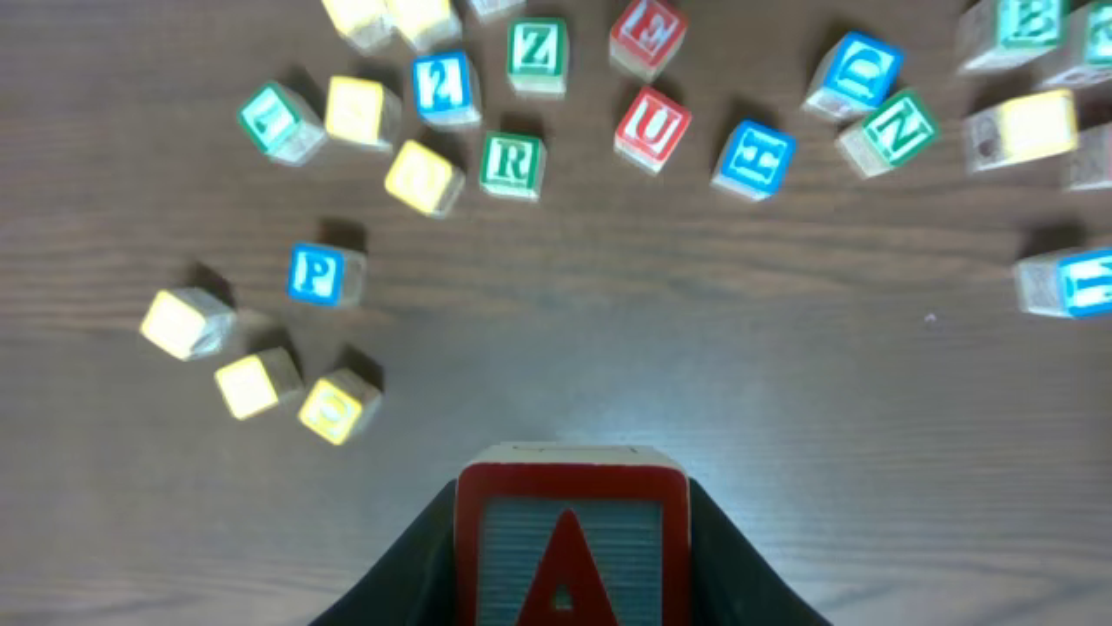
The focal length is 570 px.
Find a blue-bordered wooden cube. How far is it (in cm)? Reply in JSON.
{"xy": [758, 153], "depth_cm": 28.9}
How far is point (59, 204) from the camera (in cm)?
36.3
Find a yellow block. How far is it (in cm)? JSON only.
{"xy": [419, 176], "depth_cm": 30.7}
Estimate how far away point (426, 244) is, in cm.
34.2
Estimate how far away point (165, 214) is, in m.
0.36
